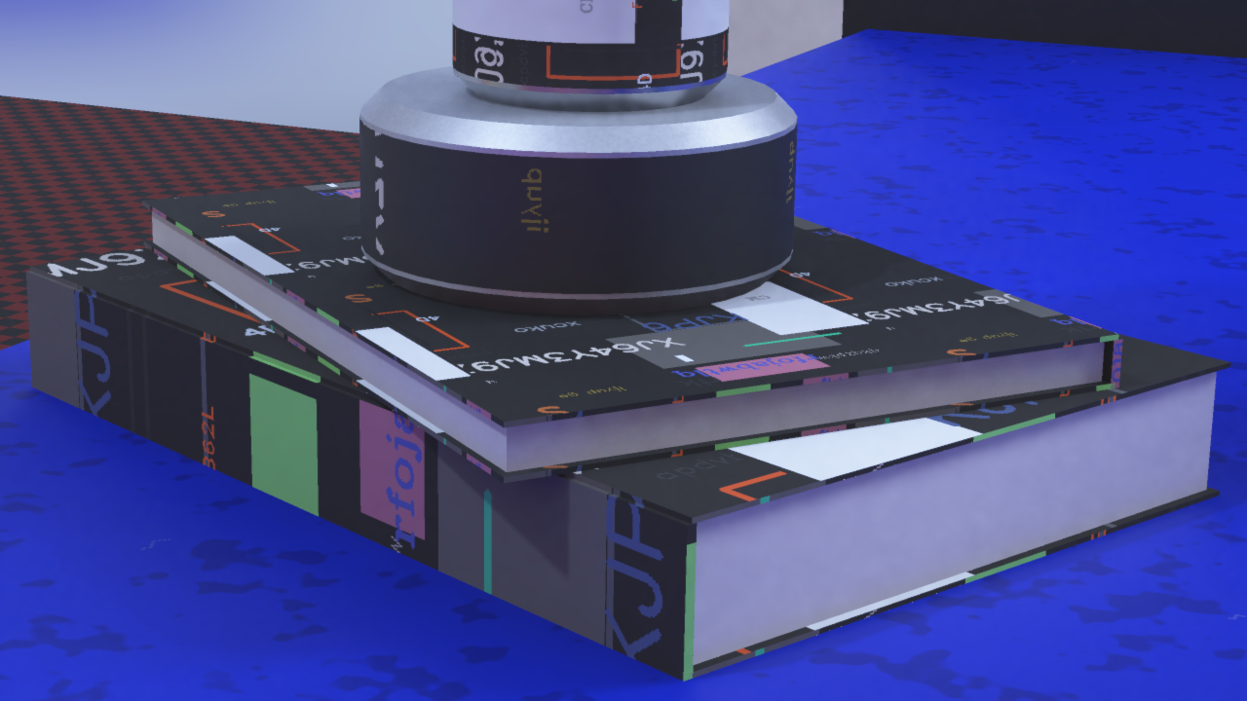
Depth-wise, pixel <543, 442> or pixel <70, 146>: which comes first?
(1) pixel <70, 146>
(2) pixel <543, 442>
(2) pixel <543, 442>
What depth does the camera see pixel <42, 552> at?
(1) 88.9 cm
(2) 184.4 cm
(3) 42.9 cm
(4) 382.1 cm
(3) 42.9 cm
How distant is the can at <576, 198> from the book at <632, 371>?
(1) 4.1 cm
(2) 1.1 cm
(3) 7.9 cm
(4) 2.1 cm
(1) 4.1 cm
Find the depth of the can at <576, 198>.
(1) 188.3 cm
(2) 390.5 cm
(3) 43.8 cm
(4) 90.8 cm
(3) 43.8 cm
